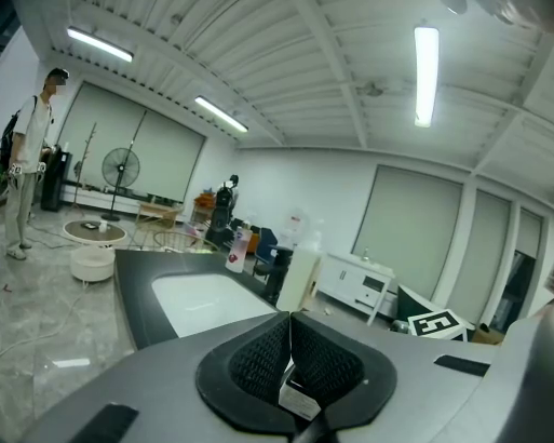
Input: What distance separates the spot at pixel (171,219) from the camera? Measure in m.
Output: Roughly 3.33 meters
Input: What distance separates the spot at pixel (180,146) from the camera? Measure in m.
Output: Roughly 3.85 meters
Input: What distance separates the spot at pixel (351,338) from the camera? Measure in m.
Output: Roughly 0.06 meters
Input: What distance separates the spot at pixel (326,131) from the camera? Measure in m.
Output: Roughly 3.03 meters
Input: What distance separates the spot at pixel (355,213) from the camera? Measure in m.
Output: Roughly 2.85 meters
